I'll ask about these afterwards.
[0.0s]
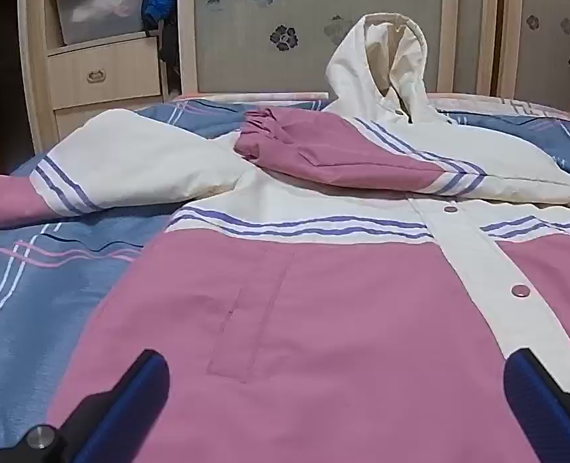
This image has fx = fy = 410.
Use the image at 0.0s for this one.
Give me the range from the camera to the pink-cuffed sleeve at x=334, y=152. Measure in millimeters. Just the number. 394
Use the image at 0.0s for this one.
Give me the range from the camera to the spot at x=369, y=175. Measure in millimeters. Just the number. 376
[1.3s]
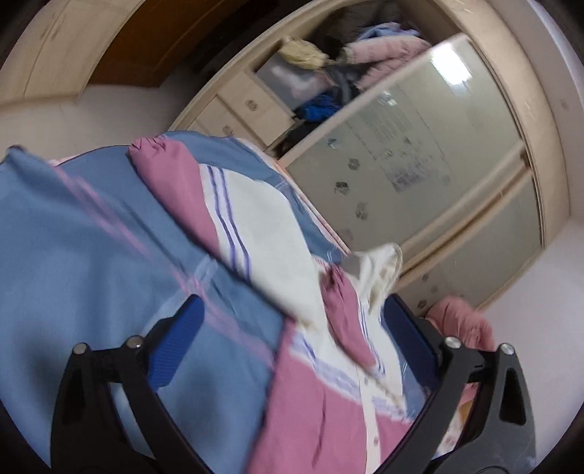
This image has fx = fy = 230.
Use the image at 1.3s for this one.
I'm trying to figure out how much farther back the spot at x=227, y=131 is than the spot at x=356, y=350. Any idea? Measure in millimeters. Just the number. 740
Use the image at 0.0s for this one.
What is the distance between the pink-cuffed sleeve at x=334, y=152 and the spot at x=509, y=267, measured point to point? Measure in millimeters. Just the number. 202
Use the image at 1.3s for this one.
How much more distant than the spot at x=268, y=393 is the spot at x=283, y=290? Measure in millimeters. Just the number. 105
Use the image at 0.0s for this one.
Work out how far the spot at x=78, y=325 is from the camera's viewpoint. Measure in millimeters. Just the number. 228
